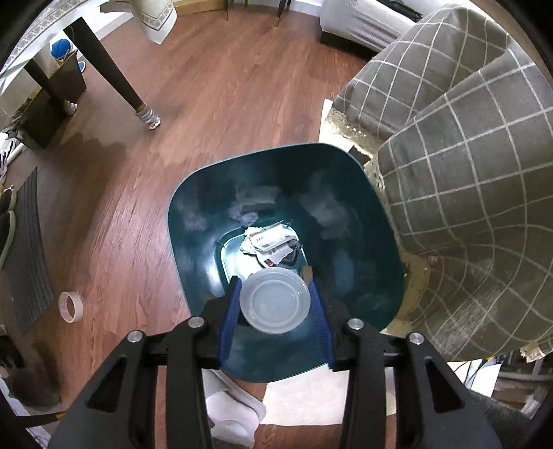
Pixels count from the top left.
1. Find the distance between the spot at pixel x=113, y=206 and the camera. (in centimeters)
It's about 43.9 centimeters away.
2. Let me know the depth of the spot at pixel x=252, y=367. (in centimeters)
Its depth is about 18.3 centimeters.
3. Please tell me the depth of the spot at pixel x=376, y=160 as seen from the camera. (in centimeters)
Maybe 20.4 centimeters.
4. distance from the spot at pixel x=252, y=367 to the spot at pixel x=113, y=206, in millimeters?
Just about 517 millimeters.
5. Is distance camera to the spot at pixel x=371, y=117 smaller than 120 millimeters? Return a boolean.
false
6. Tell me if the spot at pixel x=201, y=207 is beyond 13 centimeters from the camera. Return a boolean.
true
